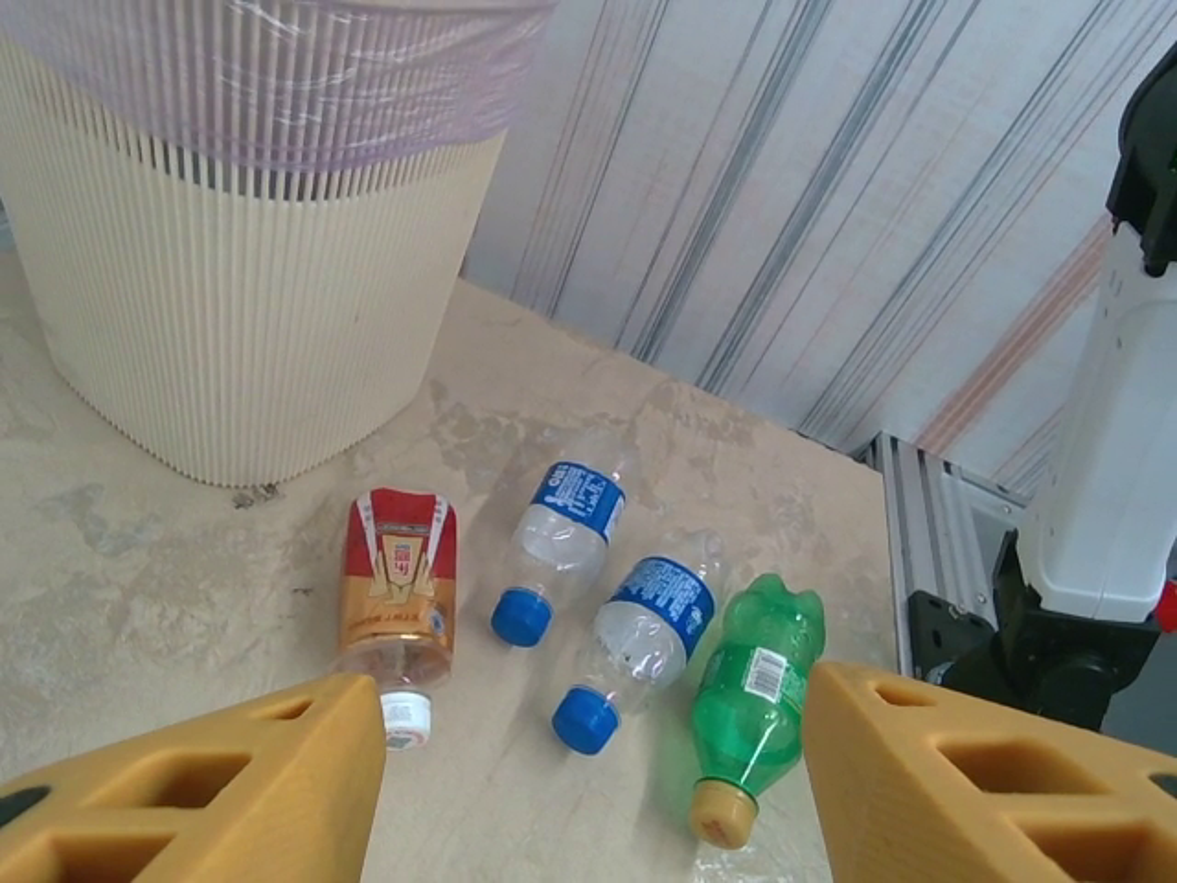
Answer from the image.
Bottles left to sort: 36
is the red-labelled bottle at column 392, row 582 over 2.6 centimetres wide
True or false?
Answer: true
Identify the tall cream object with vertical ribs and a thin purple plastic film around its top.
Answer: It is a waste bin with a purple bag liner.
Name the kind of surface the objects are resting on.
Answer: A mottled beige surface
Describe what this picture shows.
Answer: Four plastic bottles lie on a beige surface near a cream ribbed bin, with orange gripper fingers in the foreground and part of a white and black robot arm on the right.
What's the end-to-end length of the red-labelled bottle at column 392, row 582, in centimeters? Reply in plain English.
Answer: Looks like 12.9 centimetres.
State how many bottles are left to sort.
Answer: There are 36 bottles left to sort.
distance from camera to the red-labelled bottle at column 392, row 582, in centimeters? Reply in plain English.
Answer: Around 35.1 centimetres.
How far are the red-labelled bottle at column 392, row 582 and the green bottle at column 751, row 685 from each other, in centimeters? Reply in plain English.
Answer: Approximately 19.3 centimetres.
